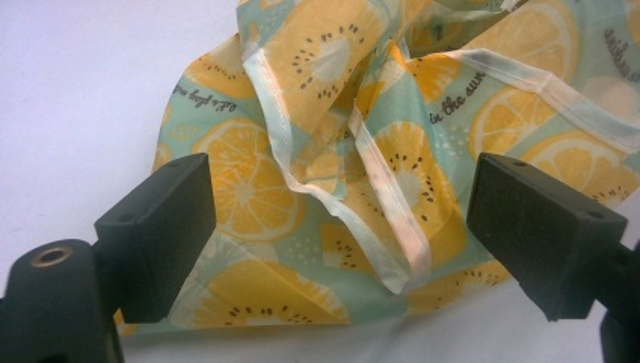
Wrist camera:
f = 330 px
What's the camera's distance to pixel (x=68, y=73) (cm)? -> ~21.9 centimetres.
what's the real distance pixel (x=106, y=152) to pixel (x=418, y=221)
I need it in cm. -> ~16.1 centimetres.
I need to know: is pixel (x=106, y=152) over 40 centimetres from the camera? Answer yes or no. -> No.
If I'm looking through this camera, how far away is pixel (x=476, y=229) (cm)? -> ~9.1 centimetres.
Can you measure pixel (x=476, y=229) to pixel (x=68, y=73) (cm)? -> ~26.3 centimetres.
